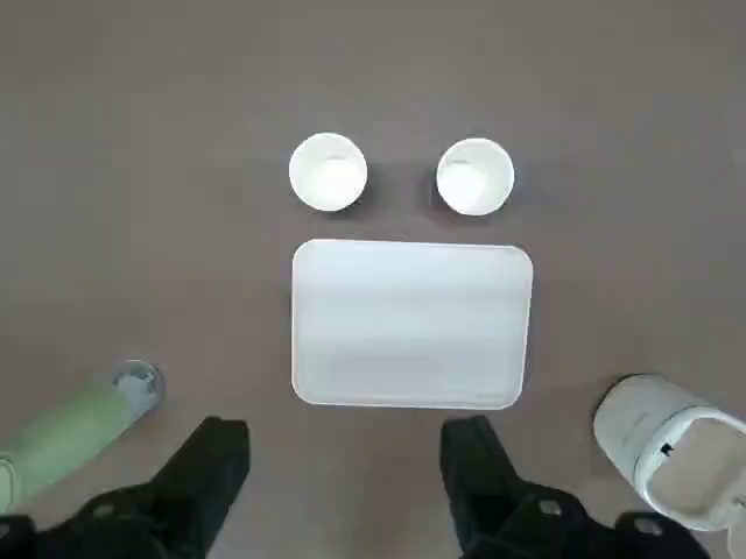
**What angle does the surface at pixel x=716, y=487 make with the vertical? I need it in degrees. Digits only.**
44

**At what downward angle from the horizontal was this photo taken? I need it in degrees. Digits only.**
82

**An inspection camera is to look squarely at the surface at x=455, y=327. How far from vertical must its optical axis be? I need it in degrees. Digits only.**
1

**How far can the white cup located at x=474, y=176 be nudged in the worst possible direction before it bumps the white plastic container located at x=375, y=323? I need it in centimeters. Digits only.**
3.8

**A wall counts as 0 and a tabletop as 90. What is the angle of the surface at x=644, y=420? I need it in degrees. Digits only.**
0

